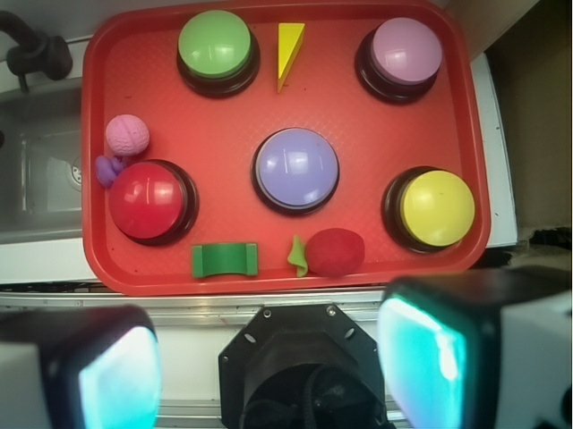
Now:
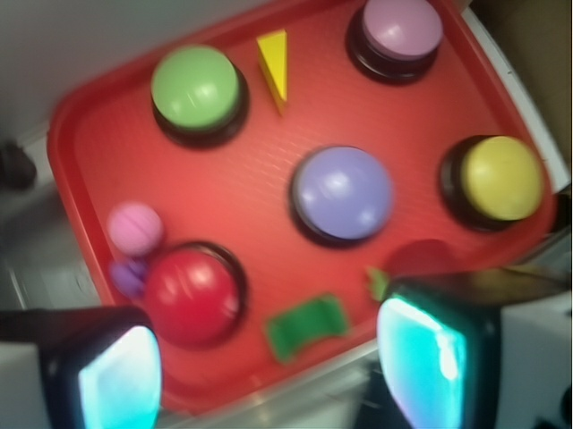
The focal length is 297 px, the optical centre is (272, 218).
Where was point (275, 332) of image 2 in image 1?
[200, 255]
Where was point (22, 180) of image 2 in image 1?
[58, 69]
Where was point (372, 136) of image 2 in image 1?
[344, 135]
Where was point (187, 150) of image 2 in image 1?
[192, 92]
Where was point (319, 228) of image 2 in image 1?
[267, 190]
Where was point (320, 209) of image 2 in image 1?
[273, 175]
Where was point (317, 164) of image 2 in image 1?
[284, 138]
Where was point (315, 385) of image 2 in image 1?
[216, 311]
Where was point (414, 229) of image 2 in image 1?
[346, 222]
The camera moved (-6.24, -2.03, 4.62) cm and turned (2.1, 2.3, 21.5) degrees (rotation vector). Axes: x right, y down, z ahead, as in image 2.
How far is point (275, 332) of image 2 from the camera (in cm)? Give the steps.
Same point in image 1: (200, 255)
Lens distortion: small
With the camera's turn undone = (200, 255) rotated by (-2.1, -2.3, -21.5) degrees = (208, 293)
Disparity in x = 208 - 275 = -67 px
Pixels from centre = 208 - 272 = -64 px
Depth = (focal length * move right - pixels from centre * move ahead) / disparity = (297 * (-6.24) - (-64) * 4.62) / (-67) = (-1853.28 - (-295.68)) / (-67) = -1557.6 / (-67) = 23.2 cm
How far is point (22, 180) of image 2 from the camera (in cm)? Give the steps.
Same point in image 1: (58, 69)
Lens distortion: too large to triangulate
Depth ≈ 25.5 cm
